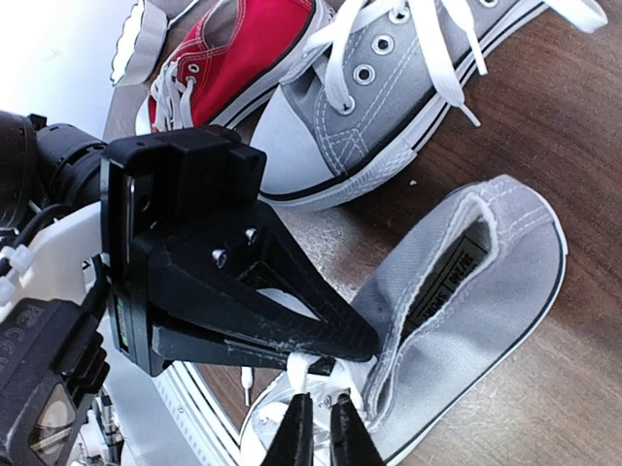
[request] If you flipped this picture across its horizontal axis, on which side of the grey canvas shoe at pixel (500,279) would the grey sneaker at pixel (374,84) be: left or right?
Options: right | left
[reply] left
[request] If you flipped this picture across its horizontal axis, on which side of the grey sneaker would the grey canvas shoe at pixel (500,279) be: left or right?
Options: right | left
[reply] right
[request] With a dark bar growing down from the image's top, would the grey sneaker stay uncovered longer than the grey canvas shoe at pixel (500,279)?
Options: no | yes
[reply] no
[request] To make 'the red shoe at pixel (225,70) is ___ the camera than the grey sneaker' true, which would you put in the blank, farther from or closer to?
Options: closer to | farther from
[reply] farther from
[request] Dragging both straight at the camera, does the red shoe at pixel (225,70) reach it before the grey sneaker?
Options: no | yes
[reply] no
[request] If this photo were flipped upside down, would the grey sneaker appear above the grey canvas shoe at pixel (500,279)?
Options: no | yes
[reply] no
